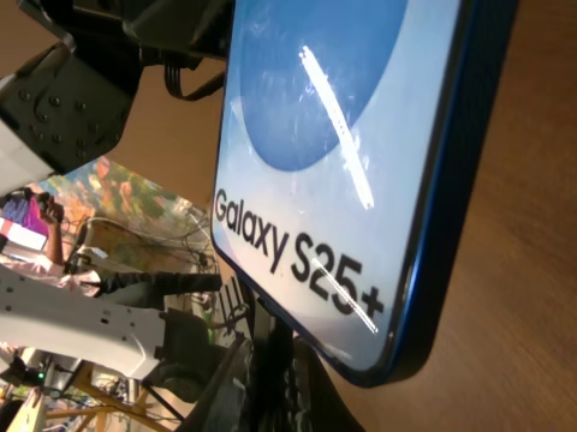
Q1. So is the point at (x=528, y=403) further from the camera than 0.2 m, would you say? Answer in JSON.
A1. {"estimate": true}

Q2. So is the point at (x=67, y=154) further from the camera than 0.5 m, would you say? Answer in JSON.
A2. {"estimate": false}

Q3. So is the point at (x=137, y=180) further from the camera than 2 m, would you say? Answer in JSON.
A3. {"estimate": true}

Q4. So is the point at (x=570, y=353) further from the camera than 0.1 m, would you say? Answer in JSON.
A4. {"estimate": true}

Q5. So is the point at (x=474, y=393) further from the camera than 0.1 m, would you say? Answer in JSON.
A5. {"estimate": true}

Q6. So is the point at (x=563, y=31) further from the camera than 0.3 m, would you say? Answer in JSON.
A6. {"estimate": true}

